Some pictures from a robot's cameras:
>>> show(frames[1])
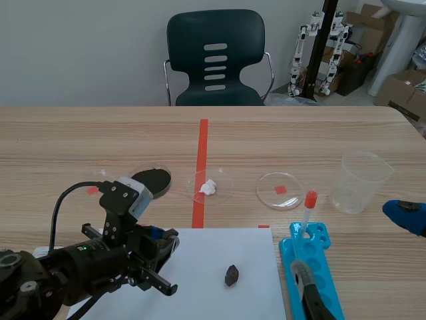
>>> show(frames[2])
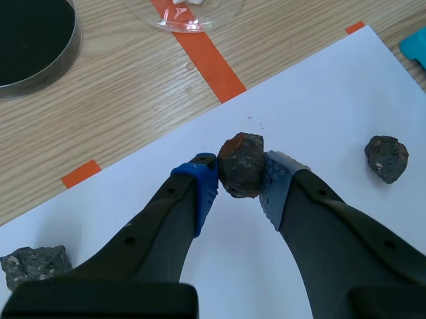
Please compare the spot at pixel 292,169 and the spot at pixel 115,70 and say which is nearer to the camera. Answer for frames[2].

the spot at pixel 292,169

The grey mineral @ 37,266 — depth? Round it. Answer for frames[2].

~11cm

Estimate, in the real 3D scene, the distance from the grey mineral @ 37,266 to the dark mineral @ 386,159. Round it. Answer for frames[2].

~19cm

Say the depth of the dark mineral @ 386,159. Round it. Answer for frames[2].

~15cm

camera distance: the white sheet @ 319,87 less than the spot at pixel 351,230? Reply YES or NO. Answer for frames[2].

NO

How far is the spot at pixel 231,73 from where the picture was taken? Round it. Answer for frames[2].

~17cm

